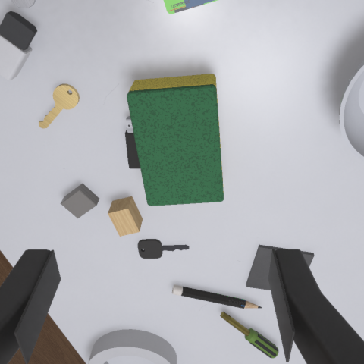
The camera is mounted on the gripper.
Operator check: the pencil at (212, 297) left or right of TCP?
Going by the photo, right.
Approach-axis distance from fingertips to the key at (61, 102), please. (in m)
Close to 0.210 meters.
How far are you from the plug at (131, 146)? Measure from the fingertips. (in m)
Something like 0.213 meters.
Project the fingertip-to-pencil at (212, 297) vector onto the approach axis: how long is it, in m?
The pencil at (212, 297): 0.201 meters.
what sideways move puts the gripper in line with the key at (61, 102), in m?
About 0.099 meters left.
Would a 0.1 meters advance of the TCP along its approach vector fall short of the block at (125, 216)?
Yes
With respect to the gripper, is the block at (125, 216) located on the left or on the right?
I'm going with left.
